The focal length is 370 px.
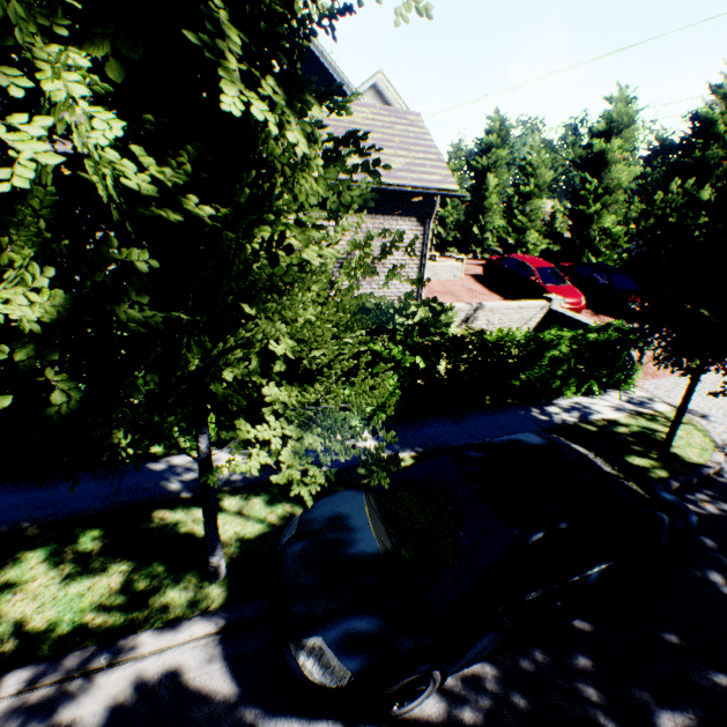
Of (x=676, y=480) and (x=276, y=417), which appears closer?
(x=276, y=417)

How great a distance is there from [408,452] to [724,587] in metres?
4.56

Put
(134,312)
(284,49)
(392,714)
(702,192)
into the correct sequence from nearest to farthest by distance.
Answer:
1. (134,312)
2. (284,49)
3. (392,714)
4. (702,192)

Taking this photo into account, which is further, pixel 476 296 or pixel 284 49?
pixel 476 296

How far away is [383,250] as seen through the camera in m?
3.44

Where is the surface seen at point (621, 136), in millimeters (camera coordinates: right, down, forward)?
(15056, -13223, 21499)

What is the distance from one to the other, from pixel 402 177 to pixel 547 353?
5.81m

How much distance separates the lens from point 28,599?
4034 mm

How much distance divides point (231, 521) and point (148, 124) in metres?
4.81

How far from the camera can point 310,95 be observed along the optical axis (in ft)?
7.51

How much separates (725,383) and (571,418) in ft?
9.31

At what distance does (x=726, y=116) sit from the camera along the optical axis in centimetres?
1634

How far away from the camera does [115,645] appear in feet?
12.0

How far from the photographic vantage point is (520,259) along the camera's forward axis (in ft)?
53.2

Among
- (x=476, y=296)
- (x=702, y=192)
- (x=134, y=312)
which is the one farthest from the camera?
(x=702, y=192)

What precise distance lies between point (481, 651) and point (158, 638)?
3155 millimetres

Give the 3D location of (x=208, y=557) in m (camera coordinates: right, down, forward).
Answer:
(-1.76, 2.21, 4.22)

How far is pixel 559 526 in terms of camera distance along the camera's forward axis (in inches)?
138

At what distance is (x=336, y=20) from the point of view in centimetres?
258

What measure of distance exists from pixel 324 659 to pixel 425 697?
113cm

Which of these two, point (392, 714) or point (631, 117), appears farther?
point (631, 117)

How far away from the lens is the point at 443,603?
319 cm

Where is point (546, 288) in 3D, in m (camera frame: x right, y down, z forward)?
(7.40, -3.04, 14.94)
